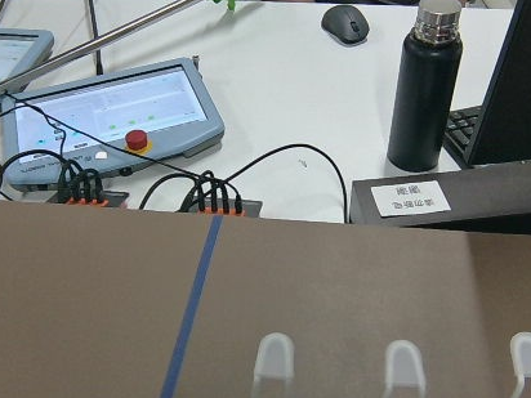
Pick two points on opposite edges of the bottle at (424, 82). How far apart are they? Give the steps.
Real size ≈ 6.6 cm
Edges: (398, 77), (452, 89)
Size in pixels = sqrt((452 - 398)^2 + (89 - 77)^2) = 55 px
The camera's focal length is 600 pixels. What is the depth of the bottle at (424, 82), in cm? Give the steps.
Depth = focal length * real size / size in pixels = 600 * 6.6 / 55 = 72.0 cm
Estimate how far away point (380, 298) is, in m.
0.534
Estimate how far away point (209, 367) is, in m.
0.488
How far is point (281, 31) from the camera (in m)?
1.093
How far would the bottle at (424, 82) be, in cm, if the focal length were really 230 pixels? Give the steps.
Depth = focal length * real size / size in pixels = 230 * 6.6 / 55 = 27.6 cm
